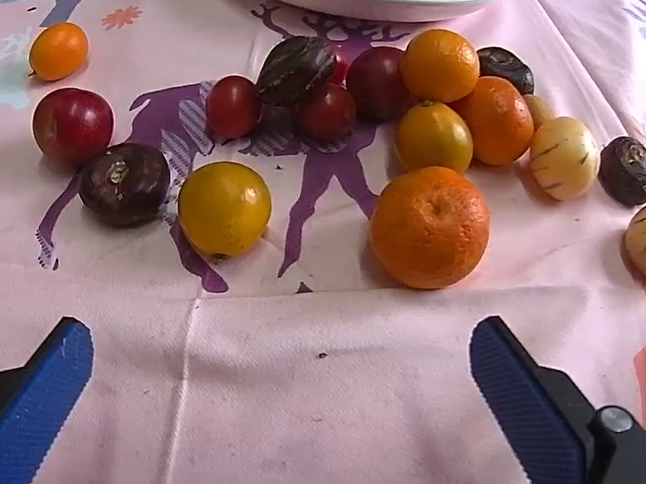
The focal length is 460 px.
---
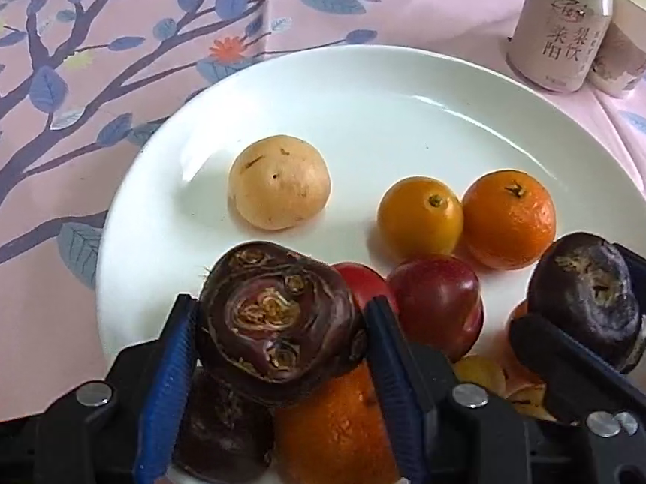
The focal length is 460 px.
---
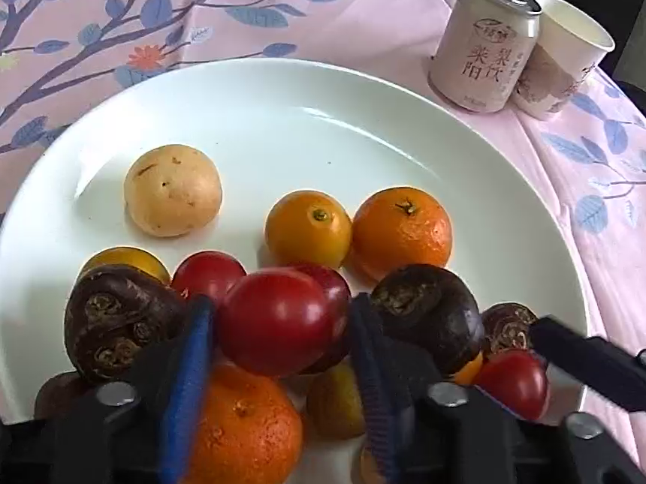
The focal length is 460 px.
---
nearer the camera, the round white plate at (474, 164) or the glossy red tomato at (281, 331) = glossy red tomato
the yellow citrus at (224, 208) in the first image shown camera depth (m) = 0.170
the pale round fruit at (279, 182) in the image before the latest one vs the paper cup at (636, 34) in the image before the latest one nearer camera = pale round fruit
